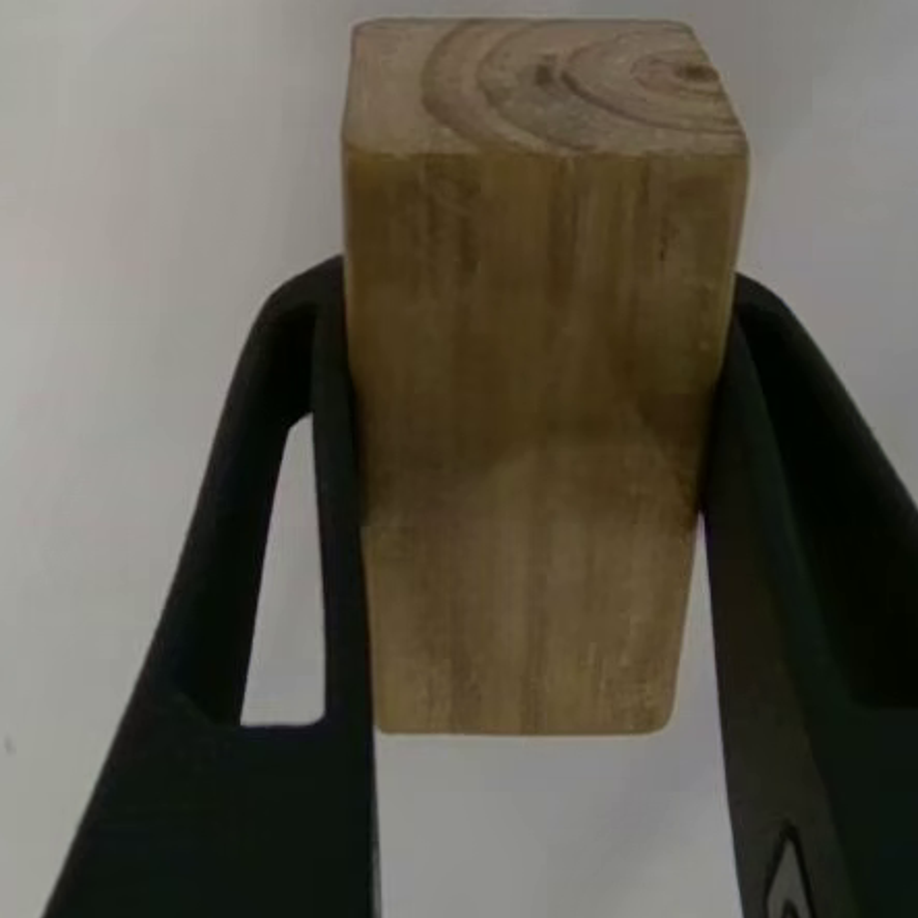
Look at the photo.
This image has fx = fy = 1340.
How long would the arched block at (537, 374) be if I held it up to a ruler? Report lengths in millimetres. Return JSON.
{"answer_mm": 62}
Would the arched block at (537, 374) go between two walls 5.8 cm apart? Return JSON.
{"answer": true}
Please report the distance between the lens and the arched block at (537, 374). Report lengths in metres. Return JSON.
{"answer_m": 0.101}
